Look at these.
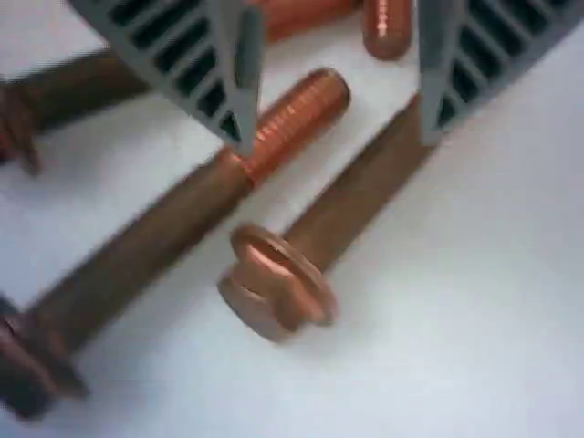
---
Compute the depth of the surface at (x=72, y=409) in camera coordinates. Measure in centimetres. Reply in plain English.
From the lens, the surface at (x=72, y=409) is about 21.2 centimetres away.
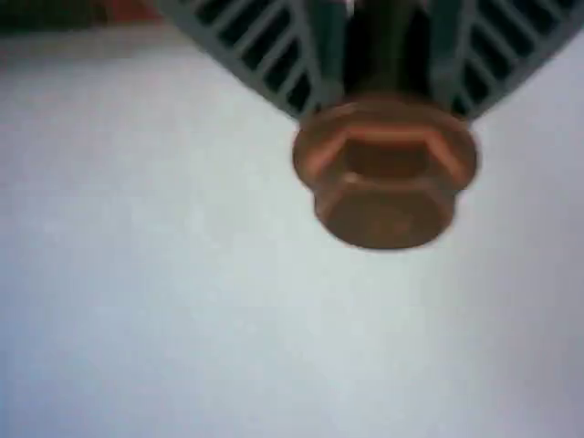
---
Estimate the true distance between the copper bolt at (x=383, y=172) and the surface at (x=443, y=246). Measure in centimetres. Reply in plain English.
In the real scene, the copper bolt at (x=383, y=172) and the surface at (x=443, y=246) are separated by 11.7 centimetres, point to point.
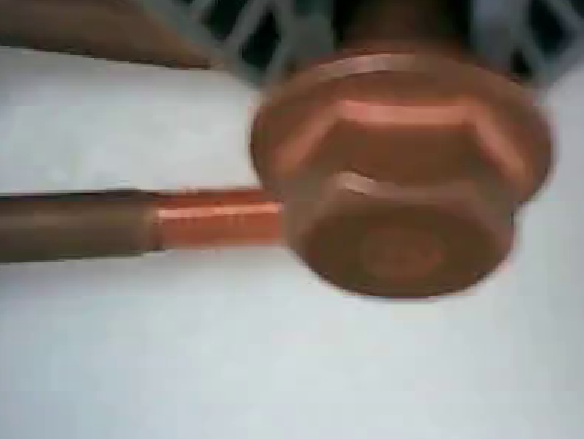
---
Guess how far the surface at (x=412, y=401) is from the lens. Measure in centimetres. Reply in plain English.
From the viewpoint of this photo, the surface at (x=412, y=401) is 21.2 centimetres away.
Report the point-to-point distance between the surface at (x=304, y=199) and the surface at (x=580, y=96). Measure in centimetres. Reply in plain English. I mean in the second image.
Measured in 3D, the distance from the surface at (x=304, y=199) to the surface at (x=580, y=96) is 10.6 centimetres.
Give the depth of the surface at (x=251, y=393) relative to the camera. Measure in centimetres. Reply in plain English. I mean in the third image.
From where the picture was taken, the surface at (x=251, y=393) is about 21.1 centimetres away.
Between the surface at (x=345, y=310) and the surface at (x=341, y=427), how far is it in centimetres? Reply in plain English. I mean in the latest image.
The actual distance between the surface at (x=341, y=427) and the surface at (x=345, y=310) is close to 3.7 centimetres.
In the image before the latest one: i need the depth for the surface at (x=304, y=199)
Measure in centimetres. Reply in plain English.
The estimated depth of the surface at (x=304, y=199) from the camera is 16.7 centimetres.
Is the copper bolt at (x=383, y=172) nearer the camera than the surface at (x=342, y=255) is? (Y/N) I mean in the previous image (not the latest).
Y
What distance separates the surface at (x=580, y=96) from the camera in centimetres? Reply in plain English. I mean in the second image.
From the lens, the surface at (x=580, y=96) is about 14.8 centimetres away.
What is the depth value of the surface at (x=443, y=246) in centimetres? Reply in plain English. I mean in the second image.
The distance between the camera and the surface at (x=443, y=246) comes out to 16.9 centimetres.
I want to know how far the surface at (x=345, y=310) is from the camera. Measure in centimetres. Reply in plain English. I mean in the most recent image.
The distance between the lens and the surface at (x=345, y=310) is 21.3 centimetres.
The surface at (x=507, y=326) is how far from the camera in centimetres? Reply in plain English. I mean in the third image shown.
Seen from the camera, the surface at (x=507, y=326) lies at a depth of 21.4 centimetres.
